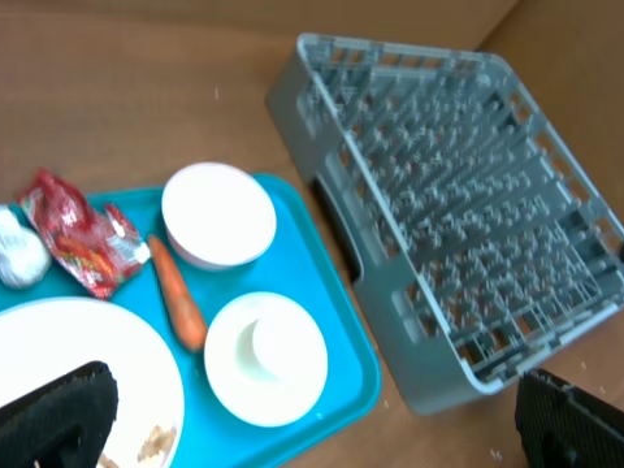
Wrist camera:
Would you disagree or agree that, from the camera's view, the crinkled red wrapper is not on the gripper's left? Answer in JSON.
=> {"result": "disagree"}
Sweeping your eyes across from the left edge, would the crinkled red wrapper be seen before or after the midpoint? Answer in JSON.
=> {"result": "before"}
